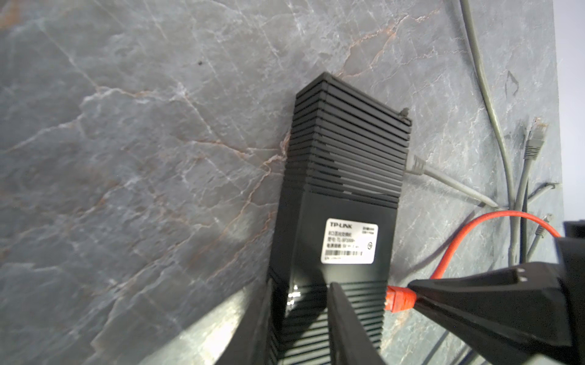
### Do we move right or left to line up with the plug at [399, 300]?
right

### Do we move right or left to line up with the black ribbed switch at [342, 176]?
right

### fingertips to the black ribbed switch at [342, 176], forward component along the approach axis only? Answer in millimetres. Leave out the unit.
27

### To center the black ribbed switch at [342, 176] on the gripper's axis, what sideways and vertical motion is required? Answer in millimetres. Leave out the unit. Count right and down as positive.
[23, -45]

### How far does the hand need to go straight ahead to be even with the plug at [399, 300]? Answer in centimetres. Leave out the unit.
2.5

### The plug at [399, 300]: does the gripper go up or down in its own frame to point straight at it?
down

